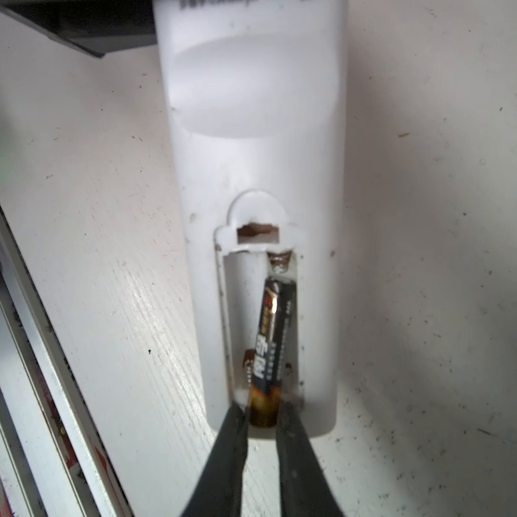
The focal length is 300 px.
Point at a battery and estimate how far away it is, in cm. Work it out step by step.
Location: (279, 289)
Edges: (259, 426), (281, 278)
Apparent size = √((281 − 259)² + (426 − 278)²) = 150 px
Actual size ≈ 4.4 cm
Depth = focal length × actual size ÷ apparent size = 300 × 4.4 ÷ 150 = 8.8 cm
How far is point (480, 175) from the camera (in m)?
0.209
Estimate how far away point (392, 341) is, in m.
0.192
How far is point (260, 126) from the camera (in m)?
0.078
